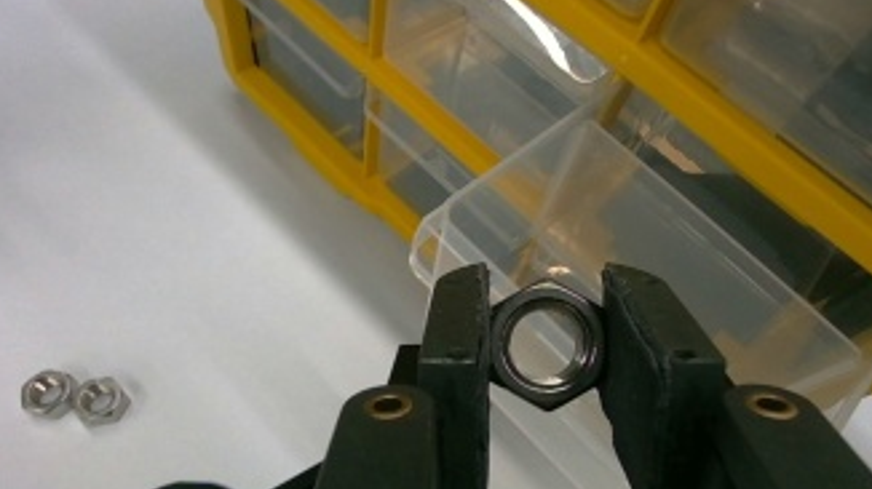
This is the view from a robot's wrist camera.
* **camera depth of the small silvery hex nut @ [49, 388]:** 0.29 metres
